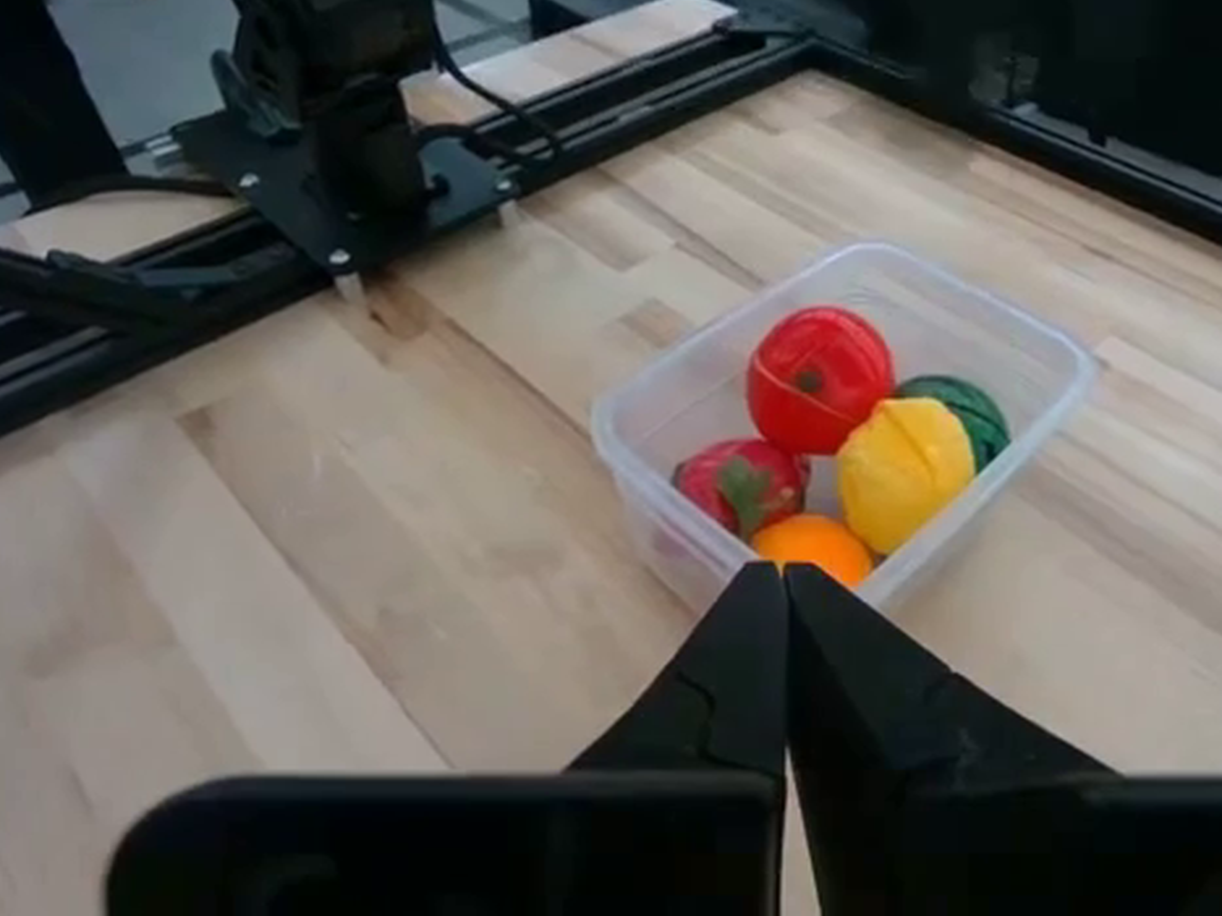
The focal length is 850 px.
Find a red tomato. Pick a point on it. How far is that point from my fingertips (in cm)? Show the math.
Where the fingertips would meet: at (794, 596), depth ≈ 10.9 cm
Red tomato: at (817, 370), depth ≈ 31.9 cm
Ahead = object depth - fingertip depth = 31.9 - 10.9 = 21.0 cm
Right of the fingertips ≈ 2.9 cm
Down from the fingertips ≈ -4.9 cm
Total distance = √(ahead² + right² + down²) = √(21.0² + 2.9² + (-4.9)²) = 21.8 cm
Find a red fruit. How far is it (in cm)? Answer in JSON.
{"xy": [744, 480], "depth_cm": 29.9}
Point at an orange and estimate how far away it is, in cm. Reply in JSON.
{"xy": [807, 537], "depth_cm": 30.2}
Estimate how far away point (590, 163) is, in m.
0.568
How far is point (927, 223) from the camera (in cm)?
53.5
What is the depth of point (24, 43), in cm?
64.4
